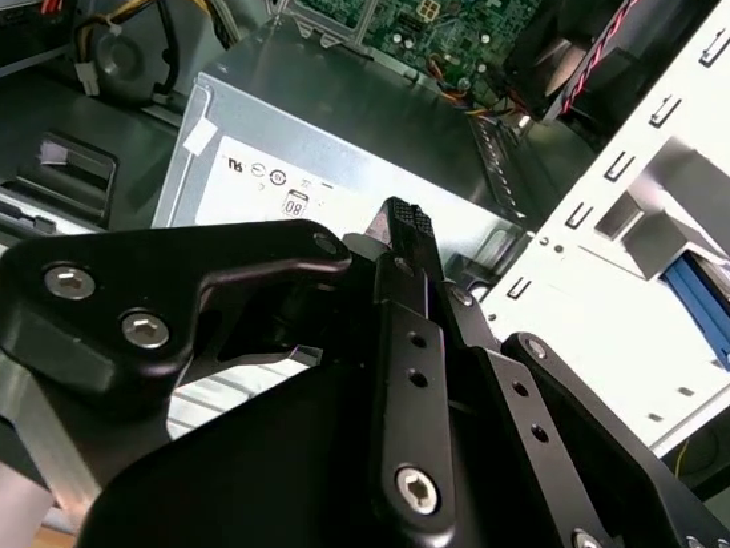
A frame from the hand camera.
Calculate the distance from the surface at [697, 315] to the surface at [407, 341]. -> 11.8 inches
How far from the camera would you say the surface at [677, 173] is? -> 13.8 inches
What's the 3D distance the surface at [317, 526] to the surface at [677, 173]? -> 14.7 inches
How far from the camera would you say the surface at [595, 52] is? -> 6.6 inches
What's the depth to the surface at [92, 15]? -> 12.0 inches
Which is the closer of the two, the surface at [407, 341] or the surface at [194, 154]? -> The surface at [407, 341]
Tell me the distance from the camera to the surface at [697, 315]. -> 12.5 inches
